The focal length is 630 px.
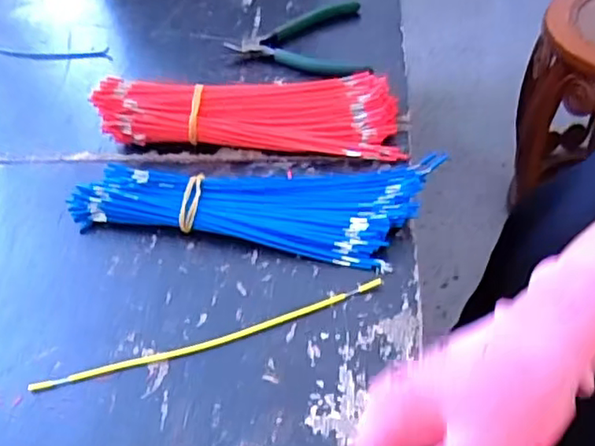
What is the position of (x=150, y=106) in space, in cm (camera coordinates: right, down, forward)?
(-12.2, -9.4, 52.2)

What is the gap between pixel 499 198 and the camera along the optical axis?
1308 millimetres

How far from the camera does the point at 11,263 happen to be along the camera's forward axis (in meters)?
0.464

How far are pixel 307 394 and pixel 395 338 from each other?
0.212 ft

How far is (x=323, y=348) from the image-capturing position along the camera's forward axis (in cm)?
37.9

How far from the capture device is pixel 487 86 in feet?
4.854

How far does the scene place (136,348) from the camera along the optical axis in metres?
0.394

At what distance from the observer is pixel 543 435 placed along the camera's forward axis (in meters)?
0.234

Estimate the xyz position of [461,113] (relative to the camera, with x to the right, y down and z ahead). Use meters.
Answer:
(0.366, -0.238, 1.436)

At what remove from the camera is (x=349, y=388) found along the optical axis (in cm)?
35.7

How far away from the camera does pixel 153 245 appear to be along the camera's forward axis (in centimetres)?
45.5

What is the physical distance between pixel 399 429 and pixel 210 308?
196mm

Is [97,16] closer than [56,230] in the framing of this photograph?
No

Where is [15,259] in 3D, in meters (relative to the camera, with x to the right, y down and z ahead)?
(-0.213, 0.030, 0.466)

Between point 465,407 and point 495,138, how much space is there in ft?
4.157

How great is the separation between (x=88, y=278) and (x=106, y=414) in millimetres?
115

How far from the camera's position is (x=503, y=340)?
0.246 metres

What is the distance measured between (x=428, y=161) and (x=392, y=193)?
5.0cm

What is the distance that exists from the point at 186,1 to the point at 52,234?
1.238 ft
